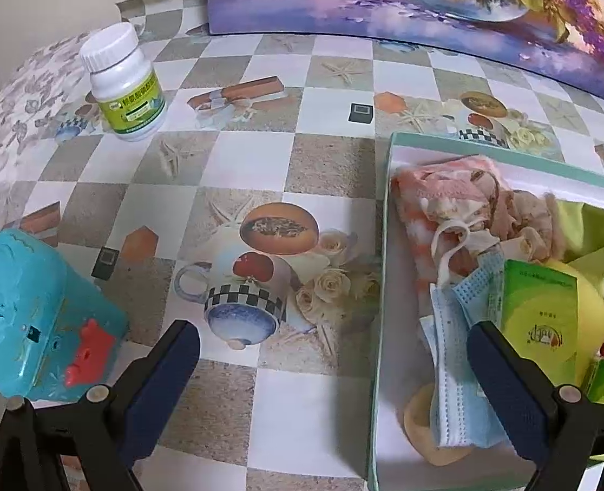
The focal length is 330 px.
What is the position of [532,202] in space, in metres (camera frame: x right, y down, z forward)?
(0.133, -0.024, 0.157)

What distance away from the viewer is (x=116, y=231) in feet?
0.75

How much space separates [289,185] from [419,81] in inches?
7.26

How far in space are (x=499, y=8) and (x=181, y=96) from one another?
380 millimetres

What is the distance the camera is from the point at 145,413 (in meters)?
0.07

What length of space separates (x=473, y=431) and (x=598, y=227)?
17.5cm

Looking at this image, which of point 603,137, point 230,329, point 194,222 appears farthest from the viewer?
point 603,137

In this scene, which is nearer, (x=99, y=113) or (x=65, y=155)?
(x=65, y=155)

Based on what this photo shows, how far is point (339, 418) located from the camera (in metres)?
0.17

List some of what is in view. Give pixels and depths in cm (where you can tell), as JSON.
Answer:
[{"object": "teal plastic box", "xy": [35, 319]}, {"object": "blue face mask", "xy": [457, 357], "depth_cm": 13.9}, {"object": "white pill bottle", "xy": [124, 84], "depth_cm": 21.6}]

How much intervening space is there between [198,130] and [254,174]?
3.06 inches

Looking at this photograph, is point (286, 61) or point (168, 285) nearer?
point (168, 285)

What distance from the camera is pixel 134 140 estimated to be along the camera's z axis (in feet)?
0.89

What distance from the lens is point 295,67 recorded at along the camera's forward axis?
12.12 inches

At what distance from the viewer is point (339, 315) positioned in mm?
196

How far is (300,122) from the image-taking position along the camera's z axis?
0.27m

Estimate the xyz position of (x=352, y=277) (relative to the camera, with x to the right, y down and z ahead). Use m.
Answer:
(0.031, 0.021, 0.207)

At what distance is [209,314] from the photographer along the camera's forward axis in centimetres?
20.0
